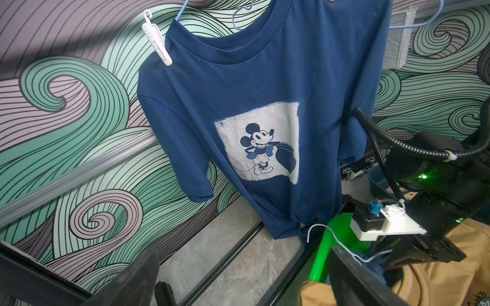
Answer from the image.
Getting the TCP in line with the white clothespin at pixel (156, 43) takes 5 in to the left and 5 in up.
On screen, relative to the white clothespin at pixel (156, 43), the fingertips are lower.
